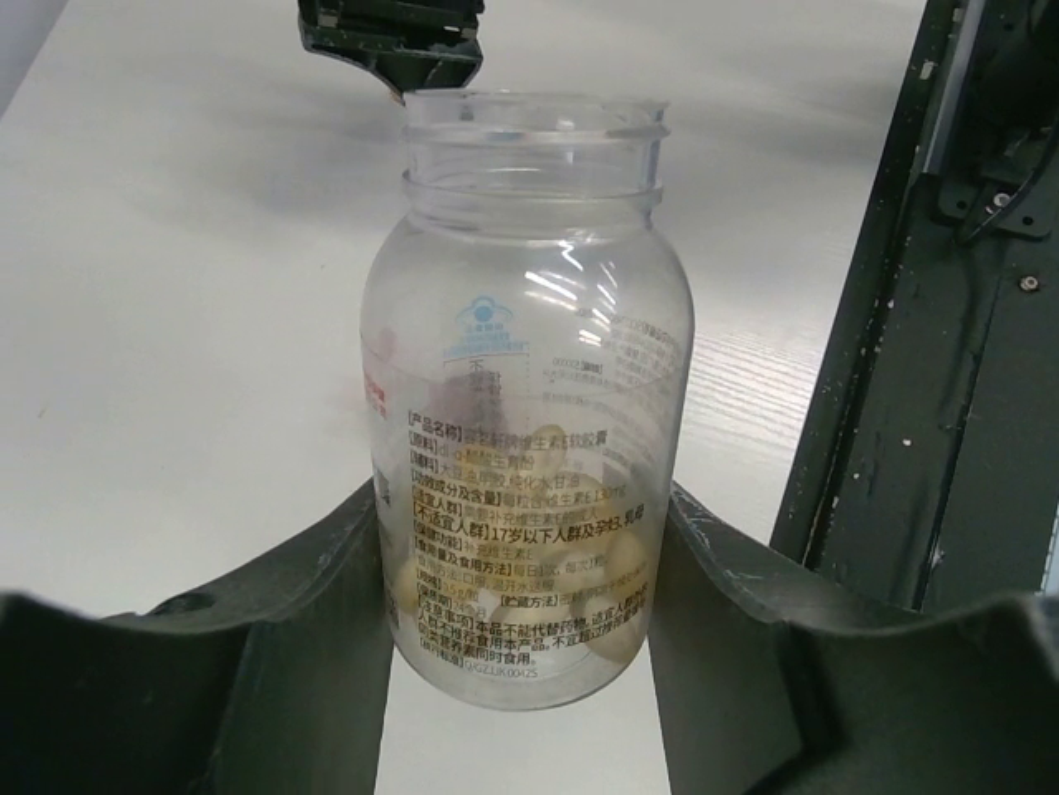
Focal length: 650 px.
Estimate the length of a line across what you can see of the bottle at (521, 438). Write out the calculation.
Real size ≈ 9.4 cm
Endpoints: (508, 708), (538, 94)
Size in pixels = √((538 − 508)² + (708 − 94)²) = 615 px
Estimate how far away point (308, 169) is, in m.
0.50
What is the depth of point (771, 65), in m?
0.47
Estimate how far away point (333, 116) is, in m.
0.51
